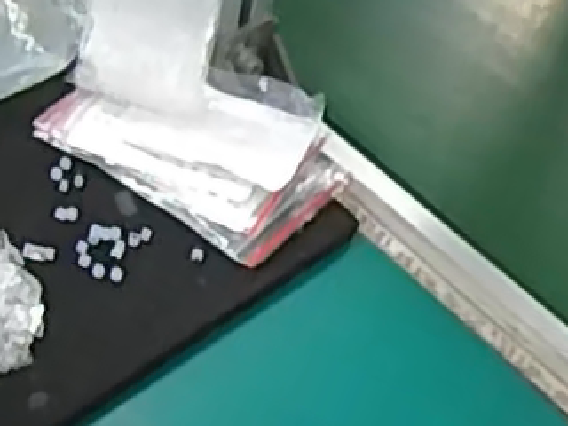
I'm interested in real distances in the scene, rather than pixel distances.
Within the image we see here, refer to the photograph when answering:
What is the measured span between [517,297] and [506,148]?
0.162 meters

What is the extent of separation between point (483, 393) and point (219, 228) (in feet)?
0.421

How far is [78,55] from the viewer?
523 millimetres

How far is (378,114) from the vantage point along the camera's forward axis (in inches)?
25.29

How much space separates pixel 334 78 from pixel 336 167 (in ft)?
0.395

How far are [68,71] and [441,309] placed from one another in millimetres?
207

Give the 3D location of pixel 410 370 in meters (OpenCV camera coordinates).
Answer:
(0.050, 0.065, 0.472)

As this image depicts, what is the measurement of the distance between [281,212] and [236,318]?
0.180 feet

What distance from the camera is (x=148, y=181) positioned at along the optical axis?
0.499 m

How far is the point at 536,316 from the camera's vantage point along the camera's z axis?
1.712ft

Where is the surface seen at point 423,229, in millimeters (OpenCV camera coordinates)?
(64, 8, 538)

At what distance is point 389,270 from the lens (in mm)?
509

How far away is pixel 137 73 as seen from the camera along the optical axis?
519 millimetres

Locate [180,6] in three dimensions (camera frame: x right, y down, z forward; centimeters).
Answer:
(-4.8, -9.6, 50.2)

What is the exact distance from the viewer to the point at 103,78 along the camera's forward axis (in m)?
0.520

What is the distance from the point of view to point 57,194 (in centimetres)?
49.2

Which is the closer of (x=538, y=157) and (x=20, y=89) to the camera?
(x=20, y=89)

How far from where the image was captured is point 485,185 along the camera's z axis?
656mm

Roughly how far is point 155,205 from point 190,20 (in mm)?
88
